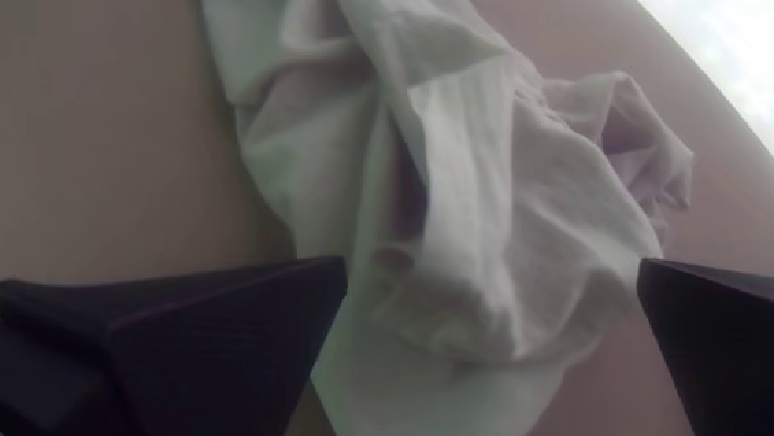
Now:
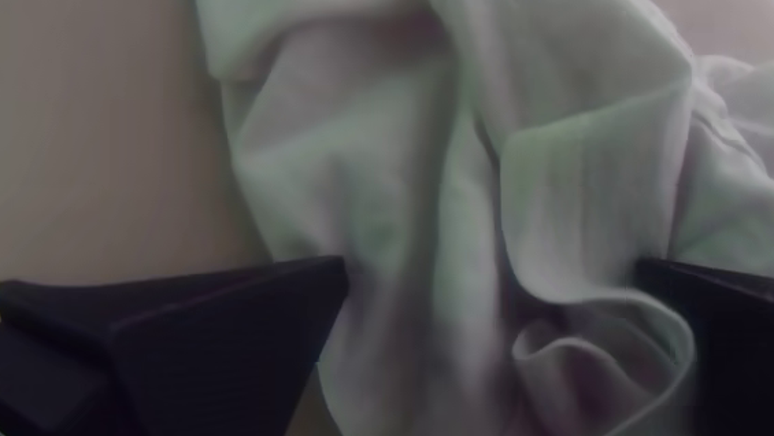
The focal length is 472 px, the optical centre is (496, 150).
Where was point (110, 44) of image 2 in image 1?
[152, 81]
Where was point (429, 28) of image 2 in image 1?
[360, 70]
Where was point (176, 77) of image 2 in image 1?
[201, 104]
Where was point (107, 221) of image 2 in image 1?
[153, 193]
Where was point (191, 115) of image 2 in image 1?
[212, 127]
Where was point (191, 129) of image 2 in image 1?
[213, 136]
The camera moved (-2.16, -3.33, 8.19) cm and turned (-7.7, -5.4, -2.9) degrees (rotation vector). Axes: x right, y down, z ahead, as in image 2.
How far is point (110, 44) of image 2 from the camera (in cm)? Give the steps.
Same point in image 1: (152, 81)
Lens distortion: too large to triangulate
Depth: about 11.9 cm
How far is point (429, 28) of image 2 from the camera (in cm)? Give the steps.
Same point in image 1: (360, 70)
Lens distortion: small
With the camera's turn undone = (360, 70) rotated by (7.7, 5.4, 2.9) degrees = (409, 0)
Parallax in y = 0 - 28 = -28 px
Pixels from centre = 0 - 150 = -150 px
Depth = (focal length * move down - pixels from centre * move ahead) / parallax = (472 * (-3.33) - (-150) * 8.19) / (-28) = (-1571.76 - (-1228.5)) / (-28) = -343.26 / (-28) = 12.3 cm
